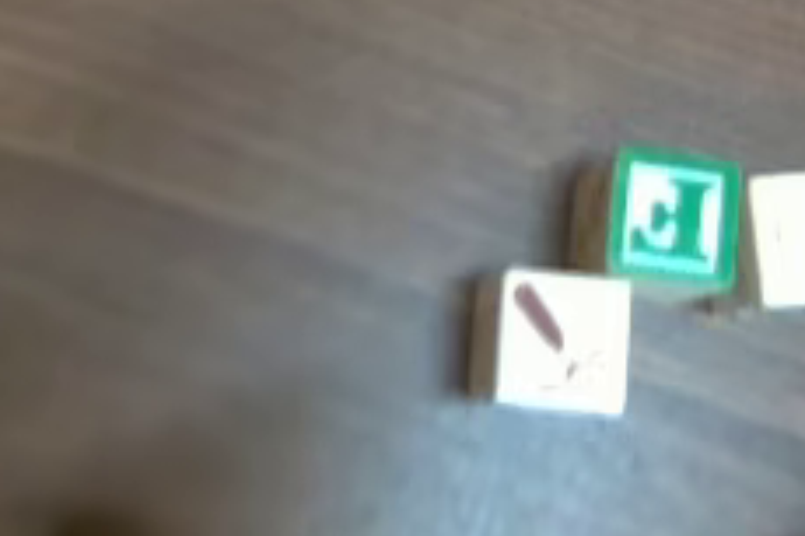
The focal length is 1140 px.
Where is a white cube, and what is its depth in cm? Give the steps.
Location: (551, 341)
Endpoints: (545, 409), (557, 273)
Apparent size = √((557 − 545)² + (409 − 273)²) = 137 px
Real size ≈ 3.1 cm
Depth = focal length × real size ÷ apparent size = 1140 × 3.1 ÷ 137 = 25.8 cm
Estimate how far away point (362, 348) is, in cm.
28.4
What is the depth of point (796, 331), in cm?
29.2
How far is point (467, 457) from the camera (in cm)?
28.3
